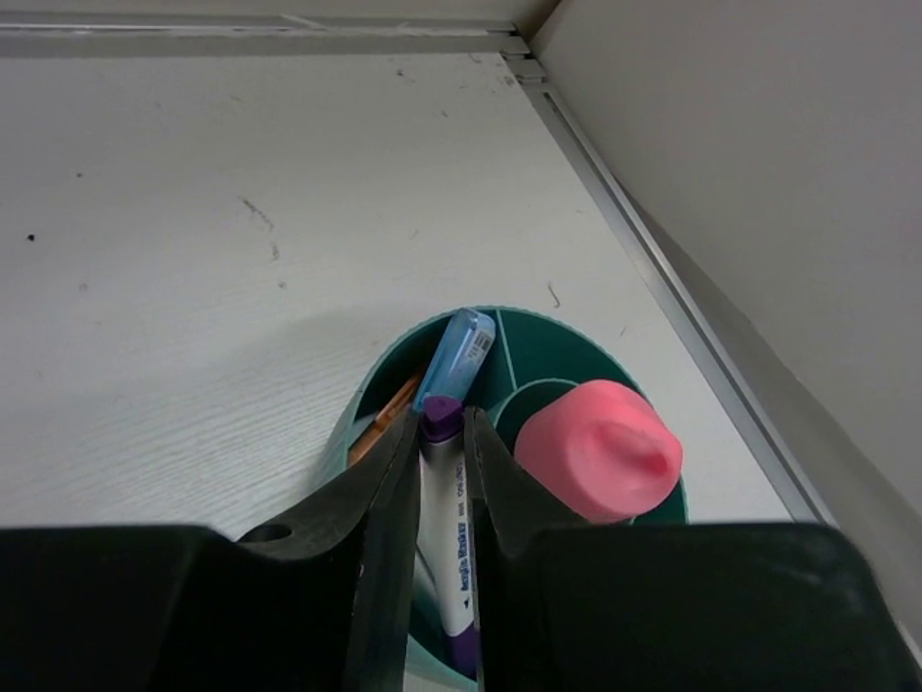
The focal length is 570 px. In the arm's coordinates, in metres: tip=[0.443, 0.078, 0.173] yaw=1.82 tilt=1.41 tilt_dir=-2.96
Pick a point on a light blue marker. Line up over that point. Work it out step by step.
Light blue marker: pixel (463, 356)
Where the gripper would land: (441, 426)
Error right in the image ≈ 0.026 m
Error up in the image ≈ 0.052 m
Image right, in the arm's axes = (cos(yaw), sin(yaw)) = (cos(1.82), sin(1.82)) = (-0.247, 0.969)
Image up, in the arm's axes = (-sin(yaw), cos(yaw)) = (-0.969, -0.247)
Move = error right × image right + error up × image up = 0.026 × (-0.247, 0.969) + 0.052 × (-0.969, -0.247) = (-0.057, 0.012) m
New position = tip + move = (0.443, 0.078) + (-0.057, 0.012) = (0.386, 0.090) m
Distance to move = √((-0.057)² + 0.012²) = 0.058 m
Lined up to begin with (within 0.02 m)? 0.058 ≥ 0.02, so no
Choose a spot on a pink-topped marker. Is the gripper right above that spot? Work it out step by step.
Pink-topped marker: pixel (598, 450)
Where the gripper would land: (441, 426)
Error right in the image ≈ 0.047 m
Error up in the image ≈ -0.002 m
Image right, in the arm's axes = (cos(yaw), sin(yaw)) = (cos(1.82), sin(1.82)) = (-0.247, 0.969)
Image up, in the arm's axes = (-sin(yaw), cos(yaw)) = (-0.969, -0.247)
Move = error right × image right + error up × image up = 0.047 × (-0.247, 0.969) + (-0.002) × (-0.969, -0.247) = (-0.010, 0.046) m
New position = tip + move = (0.443, 0.078) + (-0.010, 0.046) = (0.433, 0.124) m
Distance to move = √((-0.010)² + 0.046²) = 0.047 m
Lined up (within 0.02 m)? 0.047 ≥ 0.02, so no
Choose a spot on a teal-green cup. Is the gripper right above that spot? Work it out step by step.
Teal-green cup: pixel (576, 340)
Where the gripper would land: (441, 426)
Error right in the image ≈ 0.084 m
Error up in the image ≈ 0.076 m
Image right, in the arm's axes = (cos(yaw), sin(yaw)) = (cos(1.82), sin(1.82)) = (-0.247, 0.969)
Image up, in the arm's axes = (-sin(yaw), cos(yaw)) = (-0.969, -0.247)
Move = error right × image right + error up × image up = 0.084 × (-0.247, 0.969) + 0.076 × (-0.969, -0.247) = (-0.094, 0.063) m
New position = tip + move = (0.443, 0.078) + (-0.094, 0.063) = (0.349, 0.141) m
Distance to move = √((-0.094)² + 0.063²) = 0.113 m
Lined up (within 0.02 m)? 0.113 ≥ 0.02, so no
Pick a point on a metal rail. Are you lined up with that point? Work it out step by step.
Metal rail: pixel (677, 310)
Where the gripper would land: (441, 426)
Error right in the image ≈ 0.262 m
Error up in the image ≈ 0.204 m
Image right, in the arm's axes = (cos(yaw), sin(yaw)) = (cos(1.82), sin(1.82)) = (-0.247, 0.969)
Image up, in the arm's axes = (-sin(yaw), cos(yaw)) = (-0.969, -0.247)
Move = error right × image right + error up × image up = 0.262 × (-0.247, 0.969) + 0.204 × (-0.969, -0.247) = (-0.262, 0.203) m
New position = tip + move = (0.443, 0.078) + (-0.262, 0.203) = (0.181, 0.281) m
Distance to move = √((-0.262)² + 0.203²) = 0.331 m
Lined up (within 0.02 m)? 0.331 ≥ 0.02, so no
